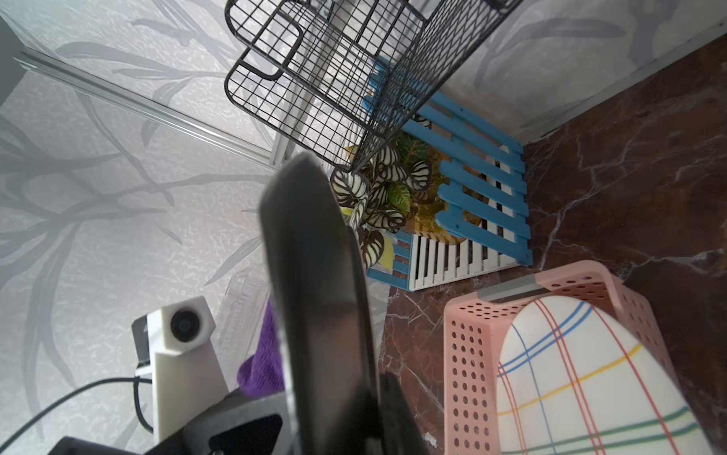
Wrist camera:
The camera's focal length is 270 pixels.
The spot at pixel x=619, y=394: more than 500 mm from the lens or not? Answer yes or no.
no
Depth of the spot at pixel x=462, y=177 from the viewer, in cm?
39.0
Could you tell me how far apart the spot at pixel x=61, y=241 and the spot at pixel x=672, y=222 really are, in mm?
967
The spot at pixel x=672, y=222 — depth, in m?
0.282
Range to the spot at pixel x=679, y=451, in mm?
175
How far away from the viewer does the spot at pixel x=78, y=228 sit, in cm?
56.2
